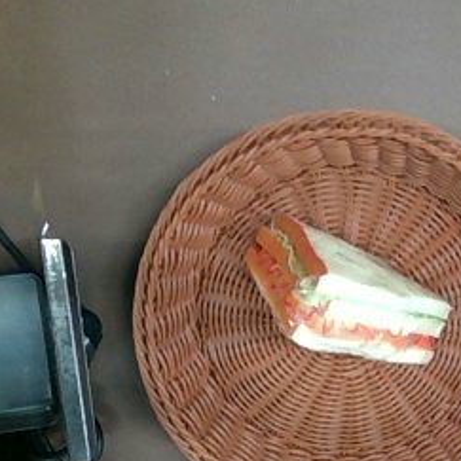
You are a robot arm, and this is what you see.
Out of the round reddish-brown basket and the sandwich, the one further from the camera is the round reddish-brown basket.
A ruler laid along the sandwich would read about 14.7 cm.
